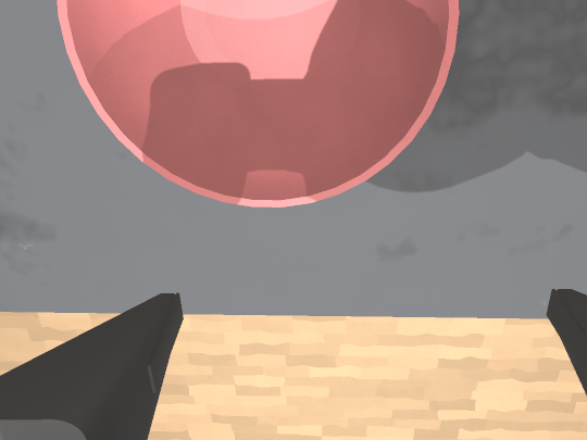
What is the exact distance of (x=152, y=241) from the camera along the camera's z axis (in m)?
0.261

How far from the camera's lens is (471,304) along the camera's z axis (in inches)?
10.49

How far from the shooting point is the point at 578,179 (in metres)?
0.228

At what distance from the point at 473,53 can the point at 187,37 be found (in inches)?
4.36

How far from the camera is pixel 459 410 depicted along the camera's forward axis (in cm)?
162.5

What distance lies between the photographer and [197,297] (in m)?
0.277

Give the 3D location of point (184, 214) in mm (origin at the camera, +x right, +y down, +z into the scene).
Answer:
(-51, -3, 252)

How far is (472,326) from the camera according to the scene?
4.779 ft

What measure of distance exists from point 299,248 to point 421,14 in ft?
0.398

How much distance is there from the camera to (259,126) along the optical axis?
0.216 meters

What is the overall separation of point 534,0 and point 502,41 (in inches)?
0.68

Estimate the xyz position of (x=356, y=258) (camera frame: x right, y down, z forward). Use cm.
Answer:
(3.0, 1.8, 25.7)

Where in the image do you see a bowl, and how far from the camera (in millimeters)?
(260,49), 207 millimeters

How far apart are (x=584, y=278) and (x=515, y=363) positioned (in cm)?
140.9

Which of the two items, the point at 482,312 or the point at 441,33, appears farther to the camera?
the point at 482,312

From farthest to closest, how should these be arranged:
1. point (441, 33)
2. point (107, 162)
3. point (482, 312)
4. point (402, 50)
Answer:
point (482, 312), point (107, 162), point (402, 50), point (441, 33)

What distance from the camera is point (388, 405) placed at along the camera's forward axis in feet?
5.371
